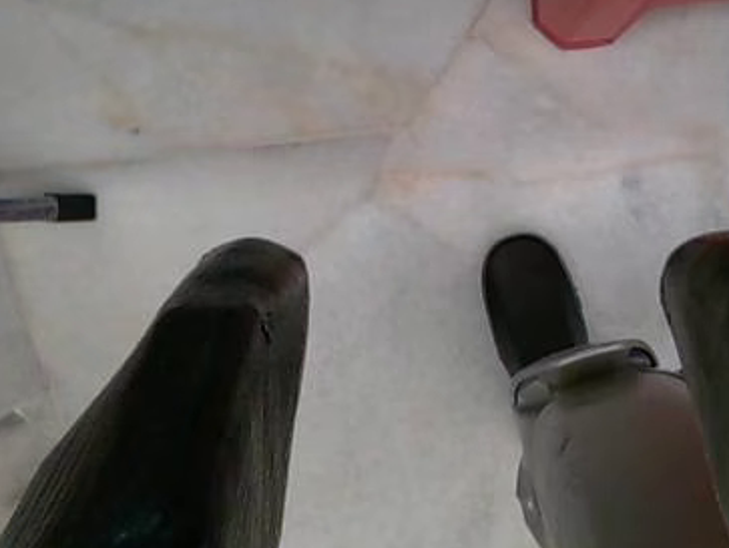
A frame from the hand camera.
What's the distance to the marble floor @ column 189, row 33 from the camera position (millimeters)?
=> around 675 millimeters
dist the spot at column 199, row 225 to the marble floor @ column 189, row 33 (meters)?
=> around 0.159 meters
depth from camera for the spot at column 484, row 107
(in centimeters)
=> around 64.3 centimeters
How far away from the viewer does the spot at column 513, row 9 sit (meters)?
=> around 0.629 meters
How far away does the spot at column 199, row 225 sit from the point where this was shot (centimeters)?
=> around 69.3 centimeters
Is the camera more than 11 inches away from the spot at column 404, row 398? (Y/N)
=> Y
